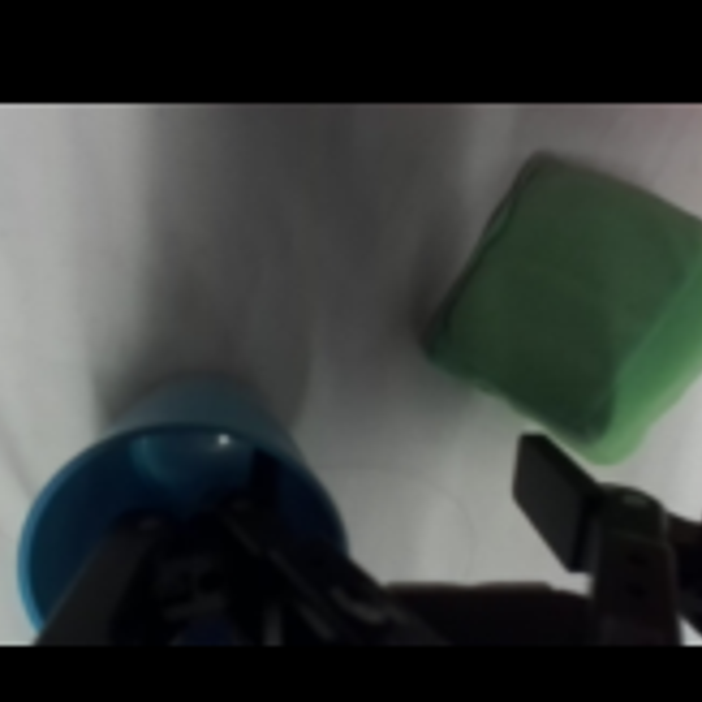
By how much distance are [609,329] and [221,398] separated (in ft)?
0.414

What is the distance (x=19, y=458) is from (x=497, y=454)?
0.195 meters

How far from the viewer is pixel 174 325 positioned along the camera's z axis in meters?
0.191

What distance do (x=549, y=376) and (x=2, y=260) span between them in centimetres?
19.2

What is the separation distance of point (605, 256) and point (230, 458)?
0.492ft

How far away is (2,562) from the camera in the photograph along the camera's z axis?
20.0 cm

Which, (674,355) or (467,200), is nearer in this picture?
(674,355)

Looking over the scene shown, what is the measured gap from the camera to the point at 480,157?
19.7cm

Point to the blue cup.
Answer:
(174, 518)

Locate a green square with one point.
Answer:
[587,307]

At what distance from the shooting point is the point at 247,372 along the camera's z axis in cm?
20.0

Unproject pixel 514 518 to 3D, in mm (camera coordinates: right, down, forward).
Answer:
(73, 76, 237)

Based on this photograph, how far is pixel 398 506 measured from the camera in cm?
22.6

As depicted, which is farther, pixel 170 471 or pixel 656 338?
pixel 170 471

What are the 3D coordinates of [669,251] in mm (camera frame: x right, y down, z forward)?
(98, -30, 172)

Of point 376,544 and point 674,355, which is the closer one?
point 674,355

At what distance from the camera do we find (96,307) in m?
0.185

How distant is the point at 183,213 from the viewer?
0.183 metres

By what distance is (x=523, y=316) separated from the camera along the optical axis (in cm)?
18.4
